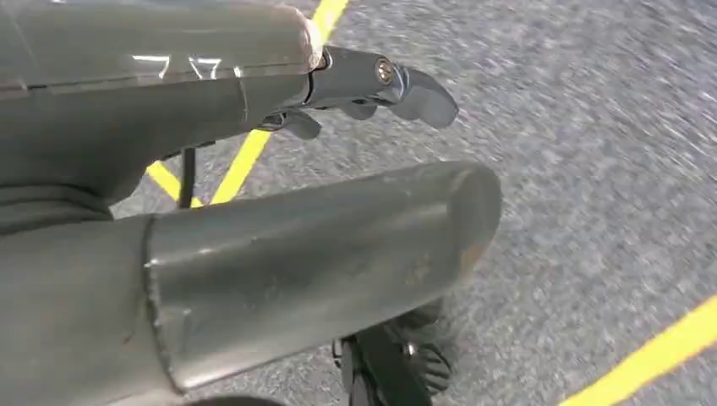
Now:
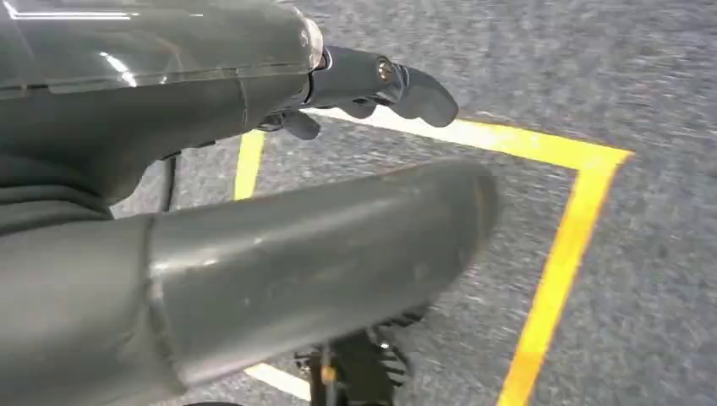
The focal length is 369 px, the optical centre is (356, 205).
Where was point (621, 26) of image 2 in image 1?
[699, 22]
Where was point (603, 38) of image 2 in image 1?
[675, 36]
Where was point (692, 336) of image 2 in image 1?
out of view
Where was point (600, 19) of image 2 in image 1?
[672, 15]
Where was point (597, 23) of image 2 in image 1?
[668, 20]
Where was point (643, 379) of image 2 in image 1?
out of view
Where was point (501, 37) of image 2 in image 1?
[555, 39]
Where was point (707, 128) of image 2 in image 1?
out of view
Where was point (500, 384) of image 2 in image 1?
out of view
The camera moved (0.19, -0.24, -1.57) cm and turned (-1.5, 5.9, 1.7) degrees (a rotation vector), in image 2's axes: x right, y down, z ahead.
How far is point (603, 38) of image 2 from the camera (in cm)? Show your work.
In image 1: (675, 36)
Lens distortion: small
With the camera's turn undone = (675, 36) rotated by (1.5, -5.9, -1.7) degrees = (612, 29)
Shift in x = 612 - 603 = 9 px, too small to triangulate
Depth ≈ 51.5 cm
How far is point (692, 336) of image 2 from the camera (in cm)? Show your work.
In image 1: out of view, so can't triangulate
Depth ≈ 56.8 cm
